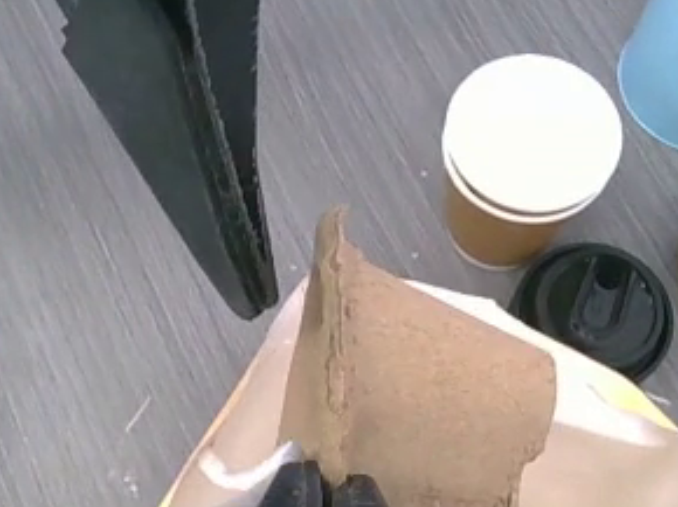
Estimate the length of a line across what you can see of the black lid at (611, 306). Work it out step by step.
Actual span ~ 8.6 cm
Edges: (534, 265), (671, 339)
Span in the image = sqrt((671 - 534)**2 + (339 - 265)**2) = 156 px
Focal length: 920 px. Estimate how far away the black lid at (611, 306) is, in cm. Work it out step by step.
Depth = focal length * actual span / span in the image = 920 * 8.6 / 156 = 50.7 cm
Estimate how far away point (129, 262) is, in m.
0.545
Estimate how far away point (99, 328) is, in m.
0.533
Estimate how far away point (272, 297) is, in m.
0.193
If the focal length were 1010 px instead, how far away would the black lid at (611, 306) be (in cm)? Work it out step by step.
Depth = focal length * actual span / span in the image = 1010 * 8.6 / 156 = 55.7 cm
